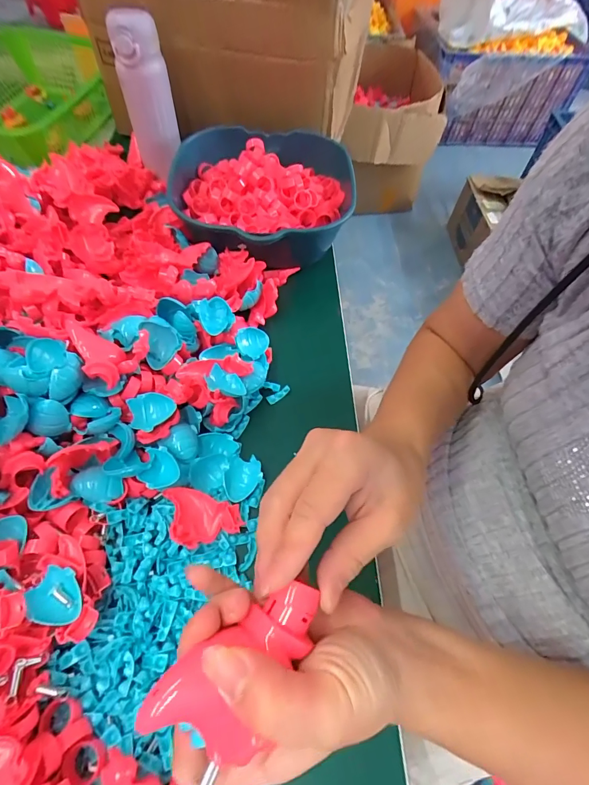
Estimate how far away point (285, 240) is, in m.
0.520
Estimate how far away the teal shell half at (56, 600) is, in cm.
30.2
